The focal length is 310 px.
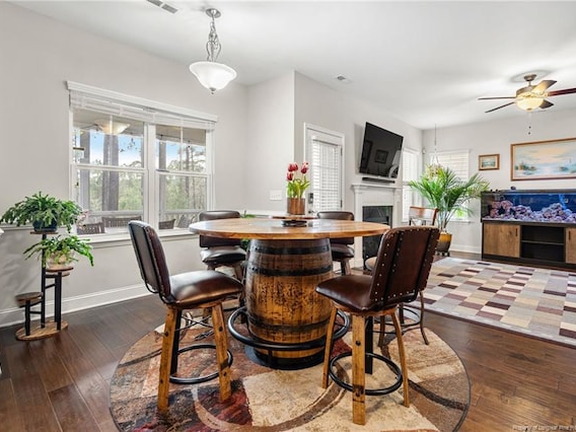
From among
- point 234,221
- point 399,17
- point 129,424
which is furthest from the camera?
point 399,17

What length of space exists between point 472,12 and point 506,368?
2.84 meters

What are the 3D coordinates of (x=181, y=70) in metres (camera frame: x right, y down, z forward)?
(-1.27, -1.73, 3.74)

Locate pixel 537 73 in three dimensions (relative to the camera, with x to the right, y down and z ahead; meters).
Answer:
(3.17, -1.80, 3.84)

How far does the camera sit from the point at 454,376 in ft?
6.05

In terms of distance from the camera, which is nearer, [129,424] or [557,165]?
[129,424]

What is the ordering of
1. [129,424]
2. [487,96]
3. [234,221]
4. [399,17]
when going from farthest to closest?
[487,96]
[399,17]
[234,221]
[129,424]

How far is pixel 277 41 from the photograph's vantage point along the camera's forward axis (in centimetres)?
319

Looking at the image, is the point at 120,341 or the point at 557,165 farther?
the point at 557,165

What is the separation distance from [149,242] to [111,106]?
2.43 meters

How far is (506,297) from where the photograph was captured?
3.38m

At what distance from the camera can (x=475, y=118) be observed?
6.04 meters

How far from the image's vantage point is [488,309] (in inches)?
118

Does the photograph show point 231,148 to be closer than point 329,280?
No

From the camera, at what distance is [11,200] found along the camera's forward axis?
8.82 ft

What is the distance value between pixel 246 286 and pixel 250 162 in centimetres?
272

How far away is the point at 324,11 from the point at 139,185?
8.46 ft

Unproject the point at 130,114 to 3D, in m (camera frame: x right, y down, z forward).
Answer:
(-1.66, -1.08, 3.33)

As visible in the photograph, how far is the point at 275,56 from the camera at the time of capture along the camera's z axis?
353 centimetres

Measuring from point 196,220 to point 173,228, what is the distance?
32 centimetres

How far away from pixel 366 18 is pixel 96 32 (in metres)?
2.58

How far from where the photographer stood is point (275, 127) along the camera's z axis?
13.5 ft

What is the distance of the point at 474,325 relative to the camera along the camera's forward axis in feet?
8.65
